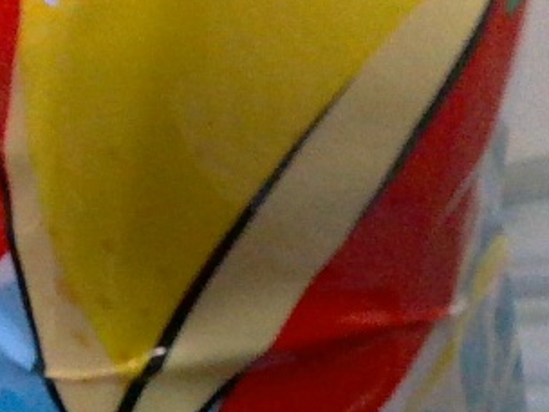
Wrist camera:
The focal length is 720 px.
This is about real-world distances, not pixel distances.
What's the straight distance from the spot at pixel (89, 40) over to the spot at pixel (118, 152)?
10 mm.

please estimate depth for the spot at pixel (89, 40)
61 mm.

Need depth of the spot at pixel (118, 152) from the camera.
63 mm.

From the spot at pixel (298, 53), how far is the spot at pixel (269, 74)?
3 mm.

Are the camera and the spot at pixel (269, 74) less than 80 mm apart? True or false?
True.

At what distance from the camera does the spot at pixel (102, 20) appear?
61 mm.

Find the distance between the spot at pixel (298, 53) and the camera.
66 mm.

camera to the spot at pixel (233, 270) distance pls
67 mm.

